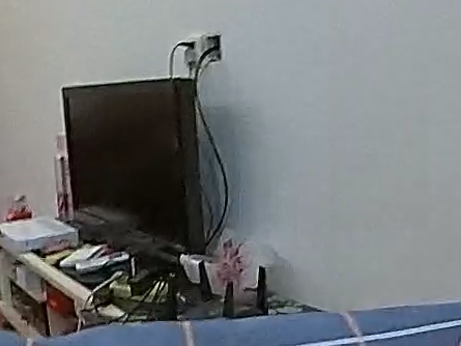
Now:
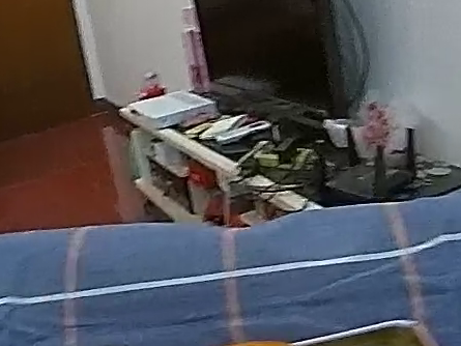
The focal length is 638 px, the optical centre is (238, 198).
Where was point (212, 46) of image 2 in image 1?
[80, 174]
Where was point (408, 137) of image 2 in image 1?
[260, 276]
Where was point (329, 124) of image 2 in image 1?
[184, 259]
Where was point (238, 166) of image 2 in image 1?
[92, 294]
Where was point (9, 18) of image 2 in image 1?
out of view
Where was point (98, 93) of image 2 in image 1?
out of view
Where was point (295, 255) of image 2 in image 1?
out of view
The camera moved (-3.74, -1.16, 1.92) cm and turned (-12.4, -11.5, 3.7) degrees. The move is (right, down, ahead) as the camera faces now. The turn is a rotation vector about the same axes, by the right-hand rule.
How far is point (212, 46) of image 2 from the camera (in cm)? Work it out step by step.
In image 1: (80, 174)
Lens distortion: small
Corrected for the turn = (80, 174) rotated by (12.4, 11.5, -3.7) degrees = (203, 41)
Parallax in x = 203 − 212 = -9 px, too small to triangulate
Estimated depth ≈ 208.2 cm
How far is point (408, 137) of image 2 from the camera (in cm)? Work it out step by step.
In image 1: (260, 276)
Lens distortion: too large to triangulate
Estimated depth ≈ 132.5 cm
